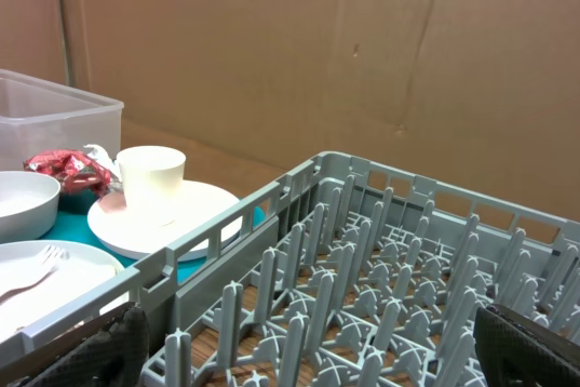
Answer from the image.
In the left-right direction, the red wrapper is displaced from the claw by twenty-eight centimetres to the left.
